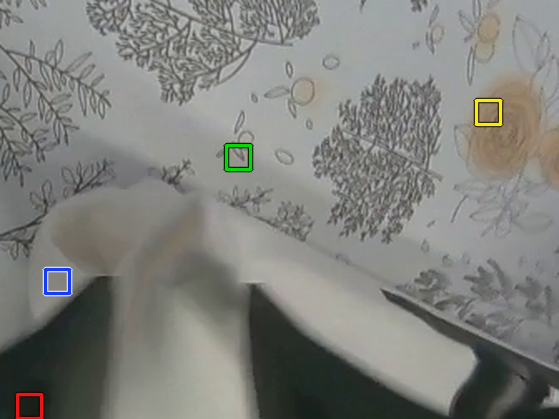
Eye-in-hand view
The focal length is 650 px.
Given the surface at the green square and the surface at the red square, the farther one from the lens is the surface at the green square.
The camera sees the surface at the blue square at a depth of 19 cm.
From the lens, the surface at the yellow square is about 27 cm away.
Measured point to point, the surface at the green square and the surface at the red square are 15 cm apart.
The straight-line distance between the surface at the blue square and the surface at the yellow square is 18 cm.
